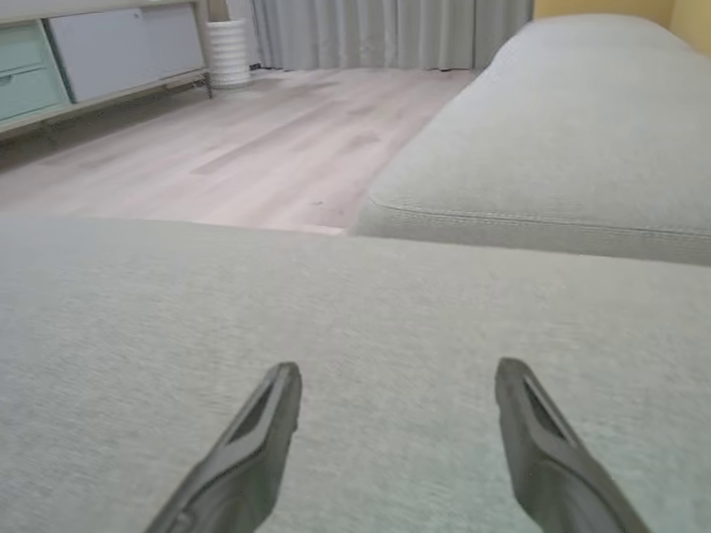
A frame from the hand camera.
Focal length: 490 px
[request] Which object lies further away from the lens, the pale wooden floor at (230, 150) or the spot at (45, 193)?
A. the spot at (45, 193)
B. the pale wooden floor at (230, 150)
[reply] B. the pale wooden floor at (230, 150)
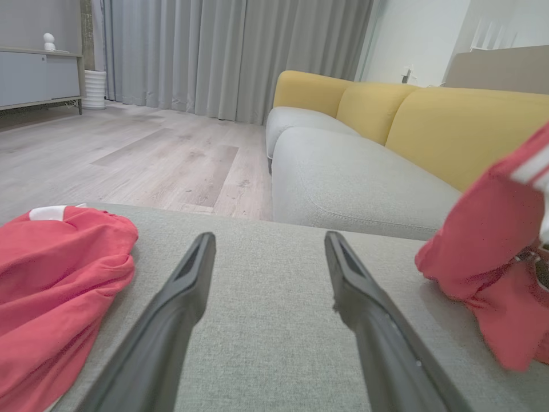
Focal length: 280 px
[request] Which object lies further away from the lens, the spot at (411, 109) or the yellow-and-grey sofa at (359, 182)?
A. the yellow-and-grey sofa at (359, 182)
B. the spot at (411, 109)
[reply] B. the spot at (411, 109)
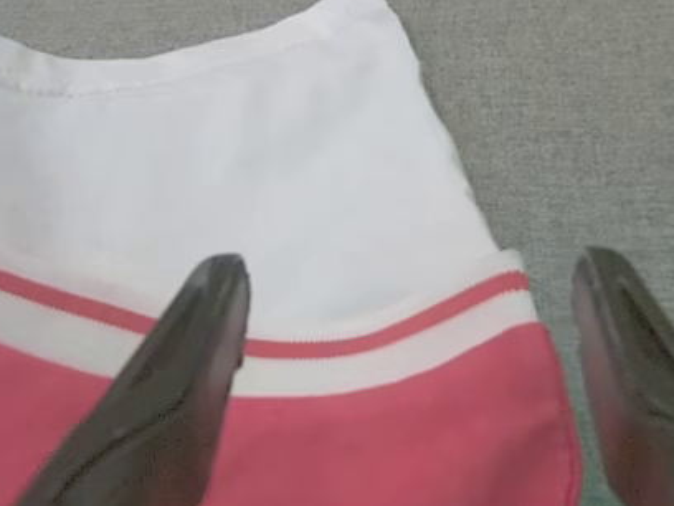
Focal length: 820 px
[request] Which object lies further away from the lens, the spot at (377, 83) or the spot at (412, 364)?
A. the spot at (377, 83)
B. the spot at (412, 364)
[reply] A. the spot at (377, 83)
